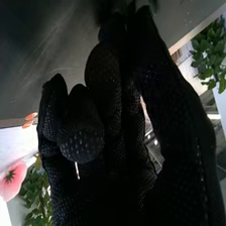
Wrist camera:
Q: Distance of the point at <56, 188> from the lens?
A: 9.1 cm
